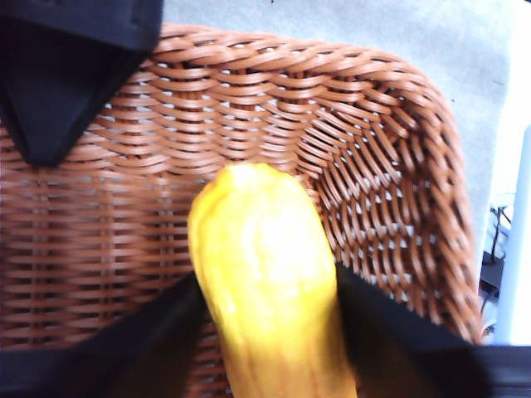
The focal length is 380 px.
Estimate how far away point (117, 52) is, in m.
0.135
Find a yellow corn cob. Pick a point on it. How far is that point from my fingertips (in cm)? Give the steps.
Where the fingertips would meet: pixel (271, 275), depth ≈ 13.3 cm
Yellow corn cob: pixel (261, 274), depth ≈ 9.9 cm
Ahead = object depth - fingertip depth = 9.9 - 13.3 = -3.4 cm
Right of the fingertips ≈ -0.3 cm
Down from the fingertips ≈ -0.7 cm
Straight-line distance = sqrt(ahead^2 + right^2 + down^2) = sqrt((-3.4)^2 + (-0.3)^2 + (-0.7)^2) = 3.5 cm
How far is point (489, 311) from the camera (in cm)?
27.1
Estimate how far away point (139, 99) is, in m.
0.168
